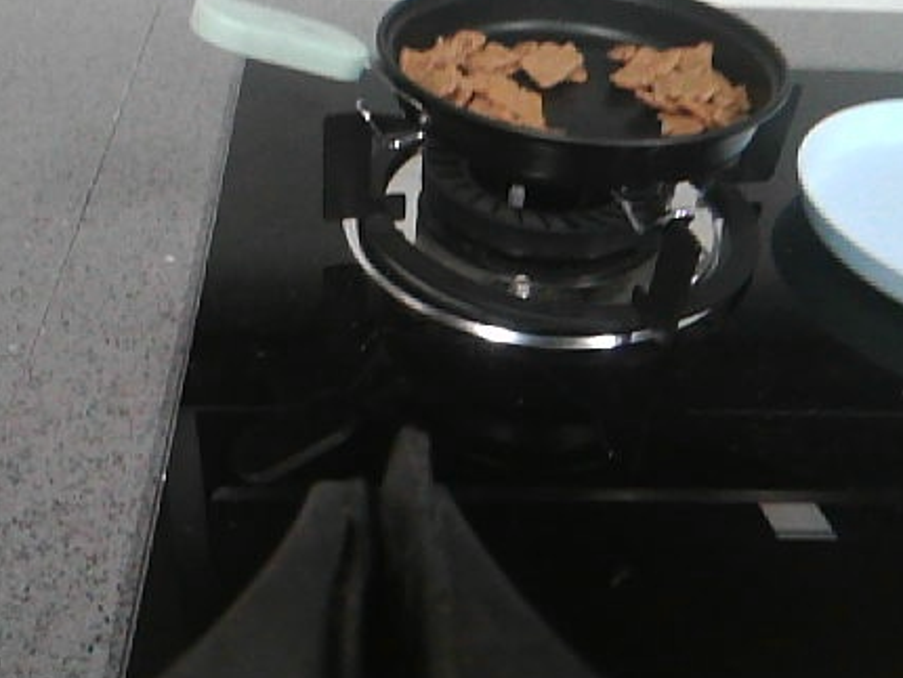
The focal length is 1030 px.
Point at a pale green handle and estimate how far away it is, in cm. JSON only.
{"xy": [278, 36], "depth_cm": 35.2}
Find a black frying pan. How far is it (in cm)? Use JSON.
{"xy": [582, 101], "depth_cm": 42.4}
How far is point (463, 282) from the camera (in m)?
0.41
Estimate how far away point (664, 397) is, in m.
0.38
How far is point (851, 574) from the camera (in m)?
0.33
